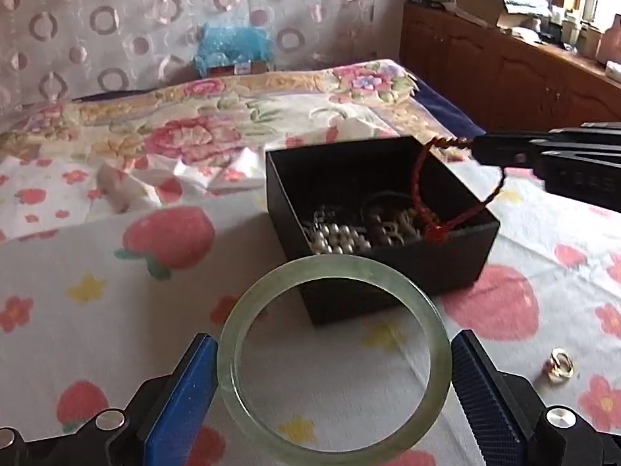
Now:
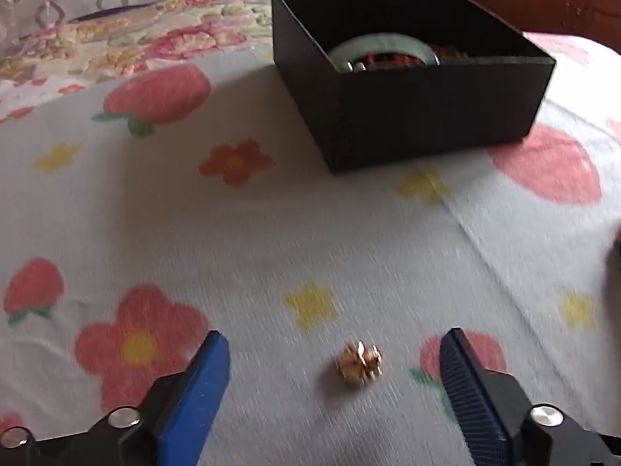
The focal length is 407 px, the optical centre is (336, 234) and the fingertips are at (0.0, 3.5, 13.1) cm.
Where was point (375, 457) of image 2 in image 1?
out of view
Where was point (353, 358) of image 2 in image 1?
out of view
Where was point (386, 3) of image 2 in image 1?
[363, 159]
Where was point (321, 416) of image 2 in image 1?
out of view
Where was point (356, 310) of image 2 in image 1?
[330, 436]
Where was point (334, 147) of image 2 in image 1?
[315, 311]
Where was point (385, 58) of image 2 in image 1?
[359, 221]
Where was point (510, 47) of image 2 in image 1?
[465, 209]
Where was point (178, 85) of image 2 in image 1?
[187, 229]
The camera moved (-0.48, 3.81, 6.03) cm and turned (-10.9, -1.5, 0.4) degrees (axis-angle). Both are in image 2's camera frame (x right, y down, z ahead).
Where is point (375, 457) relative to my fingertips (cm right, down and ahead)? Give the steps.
In image 1: out of view, so can't triangulate
Depth ≈ 11.4 cm
Right of the camera ≈ 1.2 cm
Down from the camera ≈ 7.0 cm
From the fingertips = (right, down, depth) - fingertips = (1.2, 7.0, 11.4) - (0.0, 3.5, 13.1) = (1.2, 3.5, -1.7) cm
If I closed now, would that point be between the fingertips? no
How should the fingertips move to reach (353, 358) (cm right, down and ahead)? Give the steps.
In image 1: out of view, so can't triangulate
Depth ≈ 13.2 cm
Right of the camera ≈ 0.6 cm
Down from the camera ≈ 4.2 cm
From the fingertips = (right, down, depth) - fingertips = (0.6, 4.2, 13.2) - (0.0, 3.5, 13.1) = (0.6, 0.7, 0.1) cm
If I closed now, would that point be between the fingertips? yes
